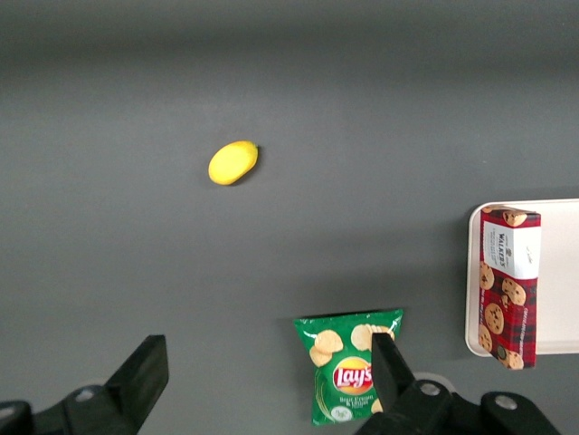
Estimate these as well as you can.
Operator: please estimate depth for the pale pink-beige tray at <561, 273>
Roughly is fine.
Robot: Around 576 millimetres.
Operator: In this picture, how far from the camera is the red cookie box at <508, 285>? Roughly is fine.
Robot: Around 497 millimetres.
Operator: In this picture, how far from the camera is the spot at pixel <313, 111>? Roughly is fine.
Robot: Around 541 millimetres.
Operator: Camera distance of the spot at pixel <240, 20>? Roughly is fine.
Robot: Around 521 millimetres.
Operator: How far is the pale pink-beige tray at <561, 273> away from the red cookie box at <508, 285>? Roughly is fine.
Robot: Around 158 millimetres.
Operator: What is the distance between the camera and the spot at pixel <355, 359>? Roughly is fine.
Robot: Around 528 millimetres.
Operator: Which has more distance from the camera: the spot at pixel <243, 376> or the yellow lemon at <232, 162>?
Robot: The spot at pixel <243, 376>.
